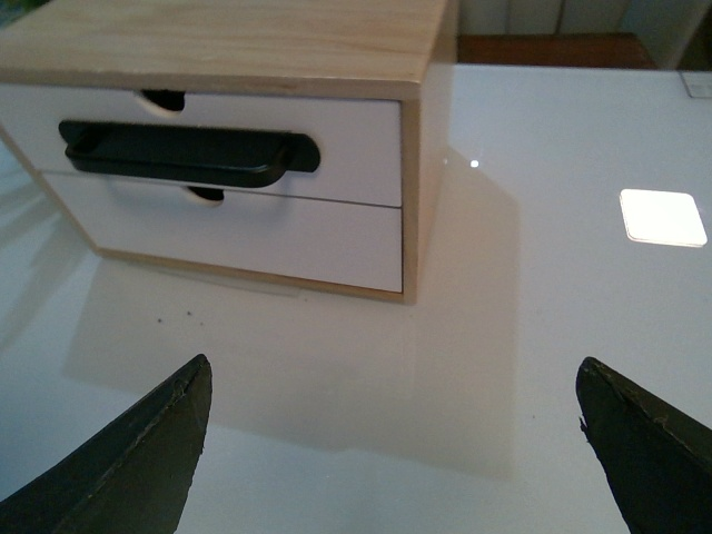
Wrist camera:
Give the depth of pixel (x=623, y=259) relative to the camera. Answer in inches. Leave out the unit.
17.0

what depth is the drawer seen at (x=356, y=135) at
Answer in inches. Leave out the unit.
10.8

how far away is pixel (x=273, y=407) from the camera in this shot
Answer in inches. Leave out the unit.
14.2

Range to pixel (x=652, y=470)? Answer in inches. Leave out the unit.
3.0

